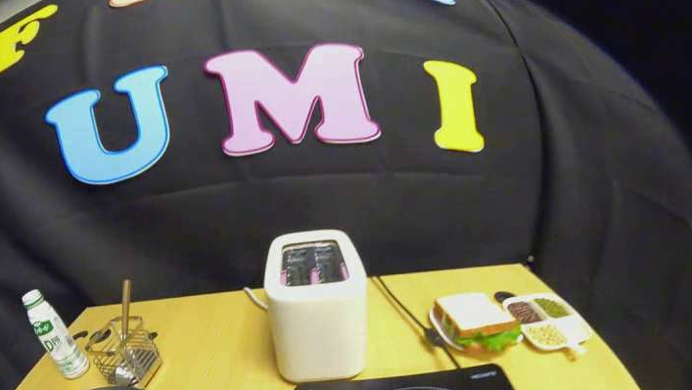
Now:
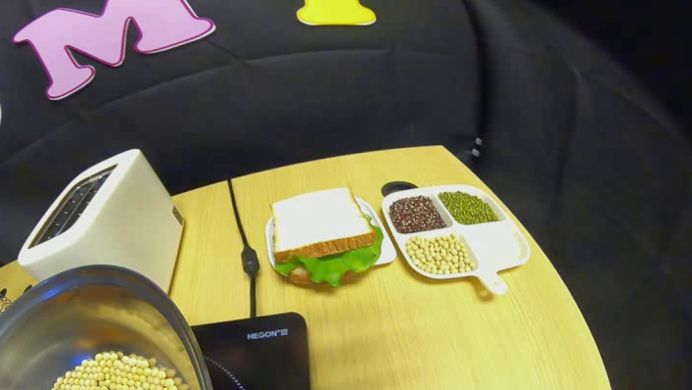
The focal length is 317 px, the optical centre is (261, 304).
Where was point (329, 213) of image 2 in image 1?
[482, 307]
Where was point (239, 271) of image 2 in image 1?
[417, 343]
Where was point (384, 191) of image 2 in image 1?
[497, 297]
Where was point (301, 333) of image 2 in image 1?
[503, 374]
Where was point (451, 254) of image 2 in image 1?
[552, 335]
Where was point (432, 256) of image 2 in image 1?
[542, 337]
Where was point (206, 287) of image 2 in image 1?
[394, 353]
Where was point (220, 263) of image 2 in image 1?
[398, 337]
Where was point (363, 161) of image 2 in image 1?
[474, 274]
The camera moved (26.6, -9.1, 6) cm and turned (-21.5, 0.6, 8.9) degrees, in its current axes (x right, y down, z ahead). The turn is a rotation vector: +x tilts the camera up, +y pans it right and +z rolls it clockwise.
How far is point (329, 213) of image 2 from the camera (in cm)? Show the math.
Match in image 1: (482, 307)
Lens distortion: too large to triangulate
Estimated depth ≈ 32.8 cm
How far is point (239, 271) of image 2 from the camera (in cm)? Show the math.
Match in image 1: (417, 343)
Lens distortion: too large to triangulate
Estimated depth ≈ 38.2 cm
